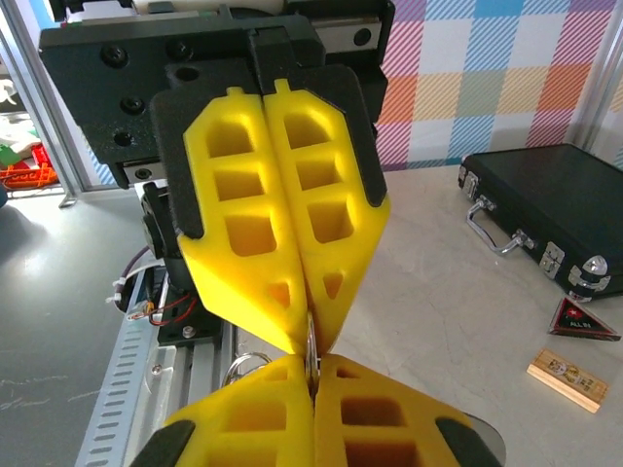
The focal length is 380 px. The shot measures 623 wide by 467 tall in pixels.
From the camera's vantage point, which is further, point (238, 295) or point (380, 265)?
point (380, 265)

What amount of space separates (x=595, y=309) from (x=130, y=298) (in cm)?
55.8

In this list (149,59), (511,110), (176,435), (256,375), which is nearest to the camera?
(176,435)

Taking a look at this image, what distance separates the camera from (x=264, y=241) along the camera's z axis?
0.298ft

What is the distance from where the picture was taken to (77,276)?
516mm

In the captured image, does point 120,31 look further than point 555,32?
No

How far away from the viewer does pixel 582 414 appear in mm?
340

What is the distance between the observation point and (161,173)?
136 mm

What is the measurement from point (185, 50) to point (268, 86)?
0.027m

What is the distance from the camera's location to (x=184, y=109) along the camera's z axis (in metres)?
0.093

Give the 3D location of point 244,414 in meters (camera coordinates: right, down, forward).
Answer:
(-0.012, 0.034, 0.072)

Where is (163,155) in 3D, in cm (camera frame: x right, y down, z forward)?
(-3.3, -1.8, 8.7)

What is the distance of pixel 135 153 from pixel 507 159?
2.057 ft

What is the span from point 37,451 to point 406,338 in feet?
1.186

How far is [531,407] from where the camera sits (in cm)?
34.7

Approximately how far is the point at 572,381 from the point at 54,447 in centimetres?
47.1

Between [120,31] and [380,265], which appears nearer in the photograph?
[120,31]

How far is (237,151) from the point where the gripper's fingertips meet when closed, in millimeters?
59

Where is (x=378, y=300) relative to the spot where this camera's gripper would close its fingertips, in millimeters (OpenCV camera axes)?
(85, 44, 371)

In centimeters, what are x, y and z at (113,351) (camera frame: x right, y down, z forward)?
(-21.1, 12.8, 41.4)

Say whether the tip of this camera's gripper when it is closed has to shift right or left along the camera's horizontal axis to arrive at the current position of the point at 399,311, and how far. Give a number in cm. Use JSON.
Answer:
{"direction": "right", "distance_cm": 10.7}

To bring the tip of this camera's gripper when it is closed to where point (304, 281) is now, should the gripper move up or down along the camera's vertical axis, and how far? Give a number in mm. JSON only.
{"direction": "up", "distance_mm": 25}

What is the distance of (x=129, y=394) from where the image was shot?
14.64 inches

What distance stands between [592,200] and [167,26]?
578 mm

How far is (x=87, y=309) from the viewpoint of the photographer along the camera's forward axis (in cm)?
46.6

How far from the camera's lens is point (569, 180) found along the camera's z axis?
1.800 ft

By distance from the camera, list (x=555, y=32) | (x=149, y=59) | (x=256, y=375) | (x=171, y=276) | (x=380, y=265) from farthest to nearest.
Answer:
(x=555, y=32) → (x=380, y=265) → (x=171, y=276) → (x=149, y=59) → (x=256, y=375)
